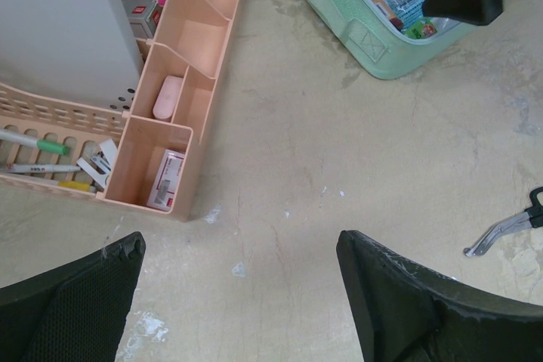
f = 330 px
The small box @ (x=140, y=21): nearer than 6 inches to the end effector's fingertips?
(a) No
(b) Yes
a
